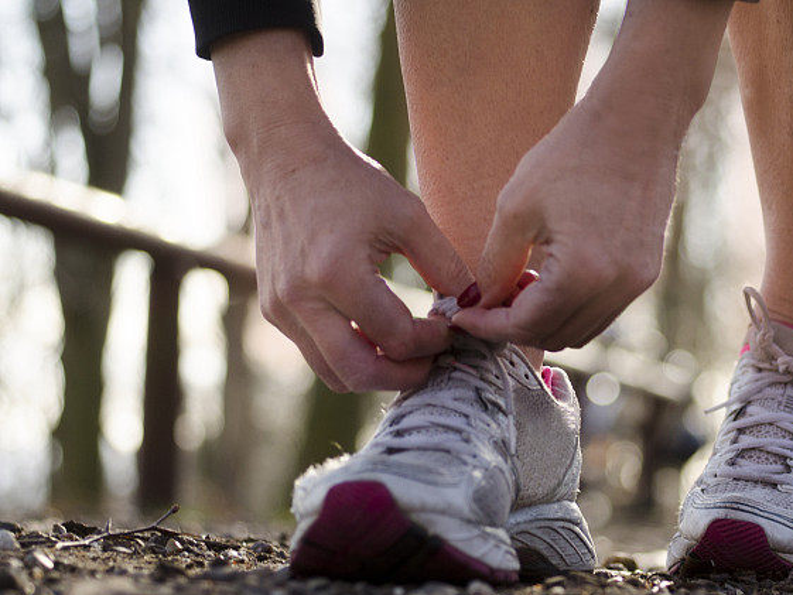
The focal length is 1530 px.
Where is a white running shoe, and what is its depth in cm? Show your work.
Pixel: (455, 479)
Edge pixels: (291, 556), (577, 423)
Size in pixels = sqrt((577 - 291)^2 + (556 - 423)^2) = 315 px
True size ≈ 17.3 cm
Depth = focal length * true size / size in pixels = 1530 * 17.3 / 315 = 84.0 cm
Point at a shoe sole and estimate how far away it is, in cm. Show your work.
Pixel: (382, 543)
Edge pixels: (308, 529), (518, 577)
Size in pixels = sqrt((518 - 308)^2 + (577 - 529)^2) = 215 px
True size ≈ 11.0 cm
Depth = focal length * true size / size in pixels = 1530 * 11.0 / 215 = 78.3 cm
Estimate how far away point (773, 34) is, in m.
1.02
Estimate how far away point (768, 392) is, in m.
1.02
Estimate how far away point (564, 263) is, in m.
0.78
